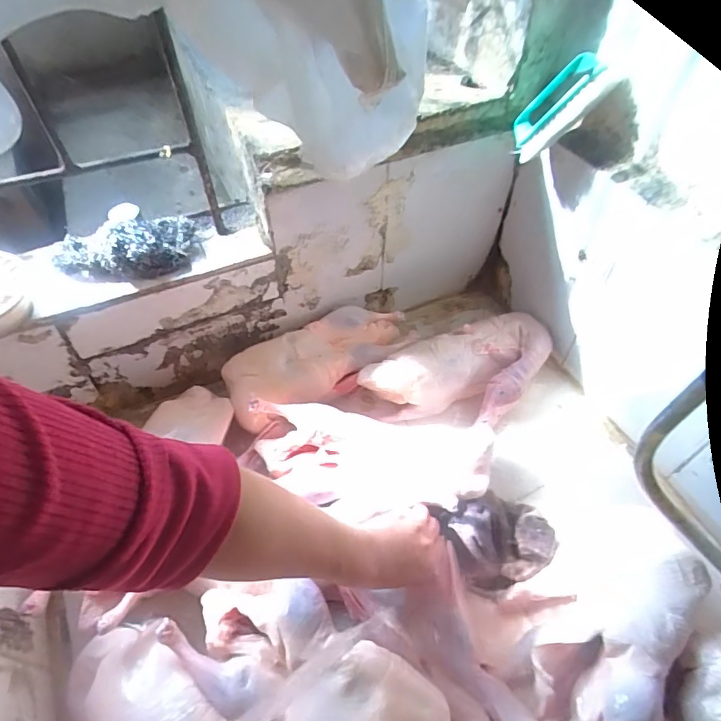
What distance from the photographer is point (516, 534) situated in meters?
0.569

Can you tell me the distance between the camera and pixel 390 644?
48.5 centimetres

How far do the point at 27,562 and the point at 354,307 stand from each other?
54.6 centimetres

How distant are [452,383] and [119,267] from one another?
42.7 cm

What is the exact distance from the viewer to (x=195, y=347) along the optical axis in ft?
2.061

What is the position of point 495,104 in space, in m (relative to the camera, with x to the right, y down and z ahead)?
(0.174, -0.329, 0.622)

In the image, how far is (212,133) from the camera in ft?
2.317

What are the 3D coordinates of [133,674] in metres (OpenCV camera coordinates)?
(-0.204, 0.282, 0.434)

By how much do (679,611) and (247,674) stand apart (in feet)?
1.339

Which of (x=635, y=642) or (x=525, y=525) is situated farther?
(x=525, y=525)

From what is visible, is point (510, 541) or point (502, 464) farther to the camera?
point (502, 464)

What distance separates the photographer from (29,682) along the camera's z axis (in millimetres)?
424

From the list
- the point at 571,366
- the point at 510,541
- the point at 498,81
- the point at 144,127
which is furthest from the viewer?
the point at 144,127

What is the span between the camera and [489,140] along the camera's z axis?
24.90 inches

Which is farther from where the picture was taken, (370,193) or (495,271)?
(495,271)

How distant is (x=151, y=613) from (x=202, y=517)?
304mm

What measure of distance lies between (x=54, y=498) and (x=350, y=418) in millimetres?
428

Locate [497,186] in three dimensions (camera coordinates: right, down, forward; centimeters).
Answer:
(19.7, -25.0, 69.6)

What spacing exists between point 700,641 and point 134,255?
27.05 inches

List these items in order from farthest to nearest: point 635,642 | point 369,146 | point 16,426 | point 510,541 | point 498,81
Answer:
point 498,81 → point 510,541 → point 635,642 → point 369,146 → point 16,426

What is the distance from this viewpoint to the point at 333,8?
0.236 metres

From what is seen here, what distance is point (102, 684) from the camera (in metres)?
0.429

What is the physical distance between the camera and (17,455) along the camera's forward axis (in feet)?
0.613
